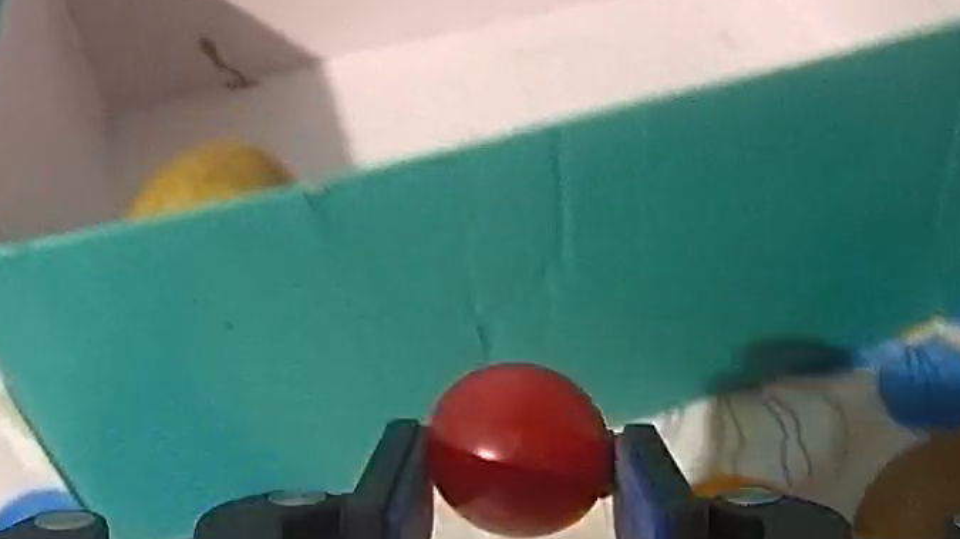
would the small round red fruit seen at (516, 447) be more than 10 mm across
Yes.
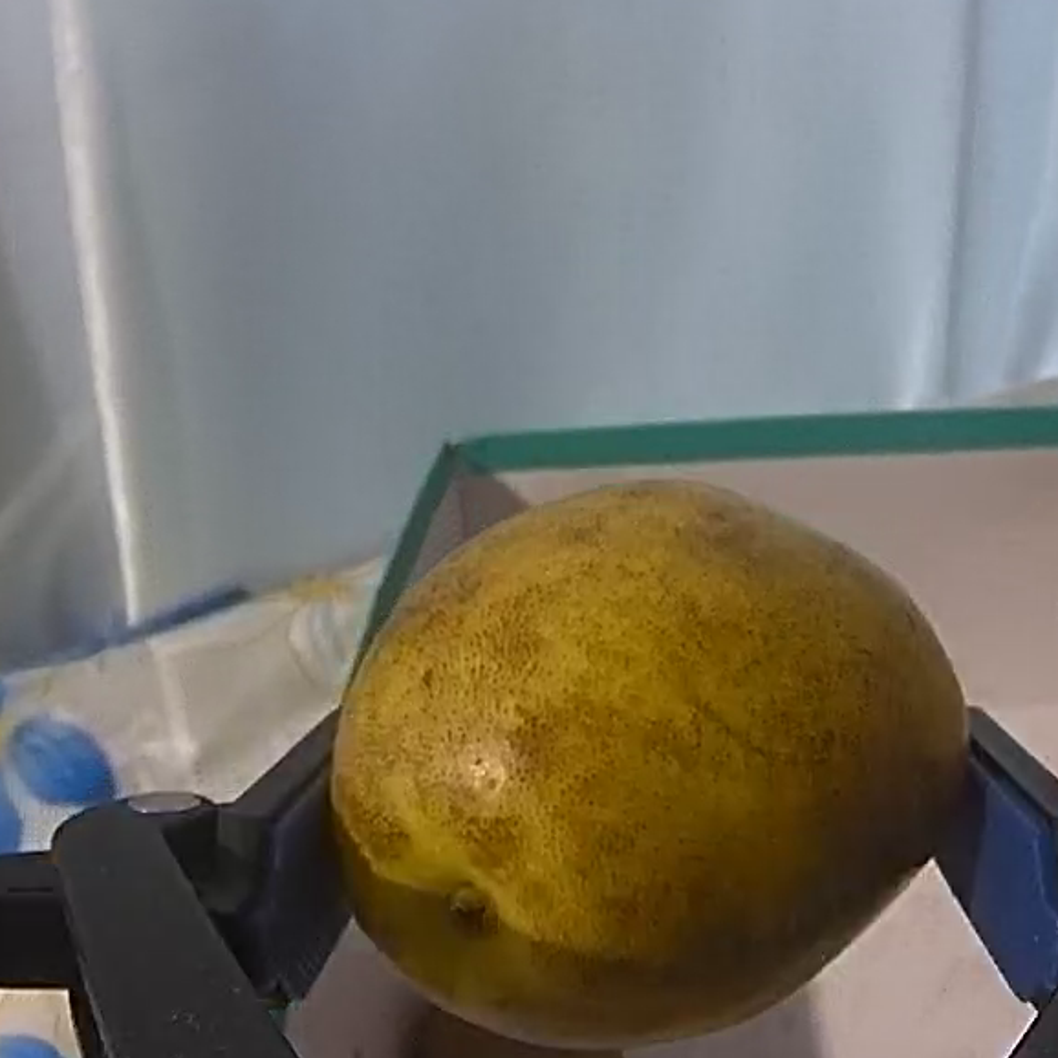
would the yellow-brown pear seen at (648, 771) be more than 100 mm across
No.
